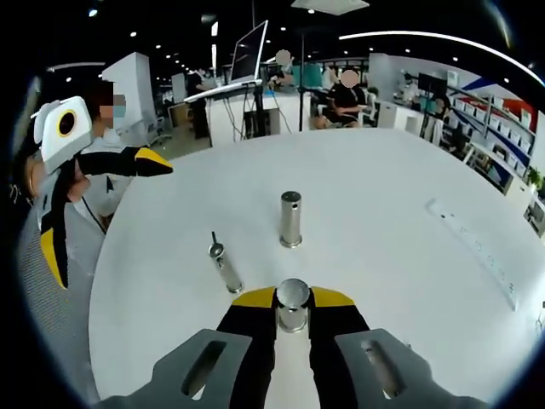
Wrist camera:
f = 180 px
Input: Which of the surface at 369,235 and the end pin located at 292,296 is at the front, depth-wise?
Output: end pin located at 292,296
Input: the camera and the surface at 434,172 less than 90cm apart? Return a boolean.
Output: True
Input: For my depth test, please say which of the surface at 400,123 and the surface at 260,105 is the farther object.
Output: surface at 400,123
